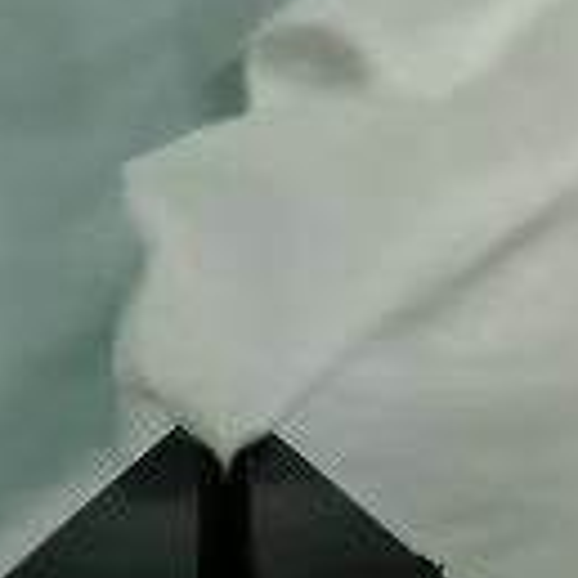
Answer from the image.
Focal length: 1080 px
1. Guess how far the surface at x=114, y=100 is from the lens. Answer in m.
0.373 meters.
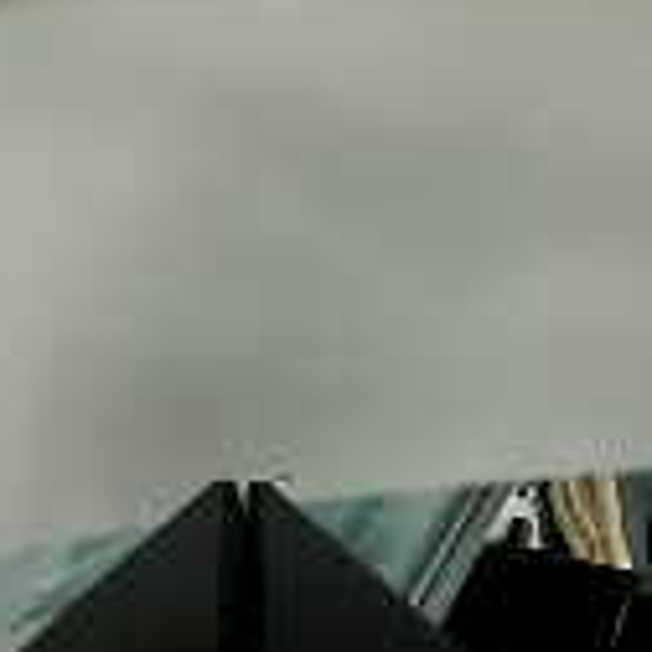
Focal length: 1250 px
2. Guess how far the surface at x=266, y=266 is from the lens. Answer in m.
0.384 meters.
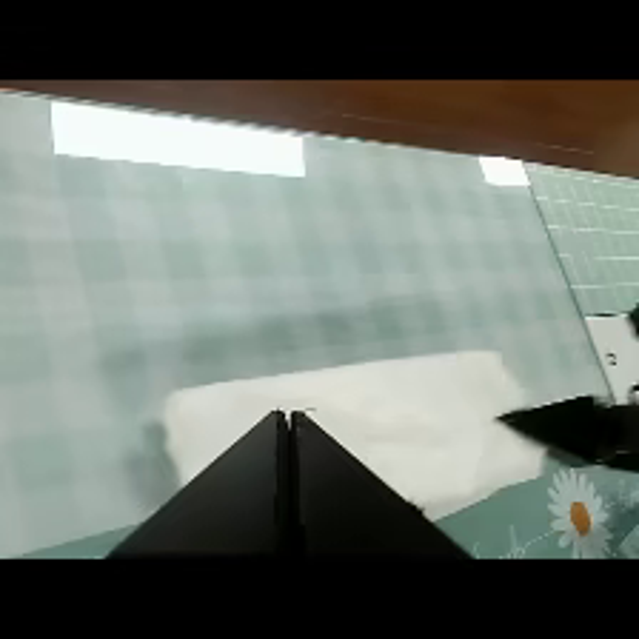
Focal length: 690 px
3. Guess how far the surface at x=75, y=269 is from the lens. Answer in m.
0.546 meters.
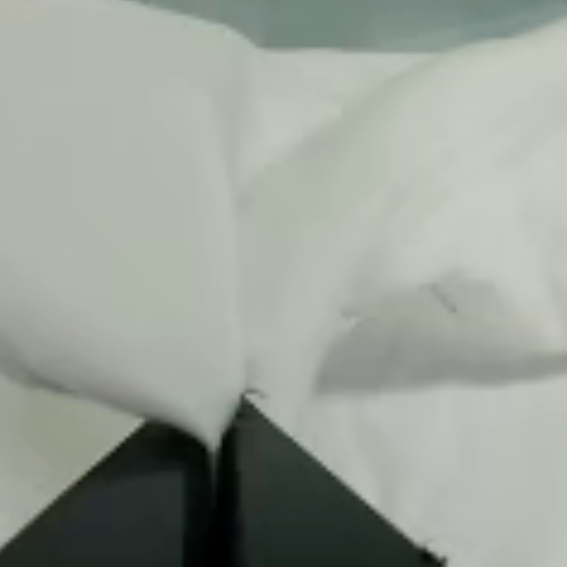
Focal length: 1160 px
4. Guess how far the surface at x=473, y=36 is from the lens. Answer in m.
0.365 meters.
